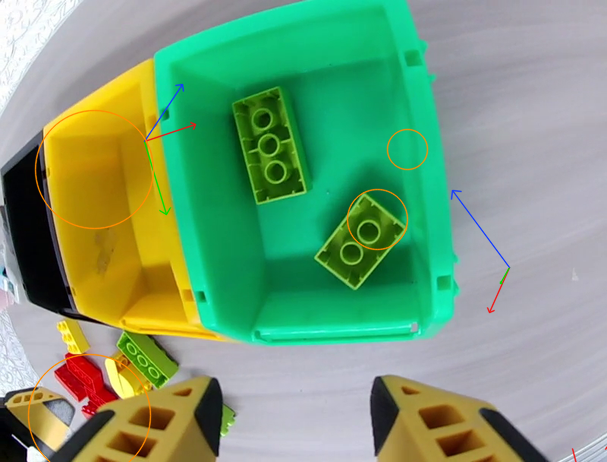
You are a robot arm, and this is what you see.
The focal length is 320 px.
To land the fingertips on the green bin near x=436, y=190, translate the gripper 4.8 centimetres right, 4.8 centimetres up and 4.9 centimetres forward.
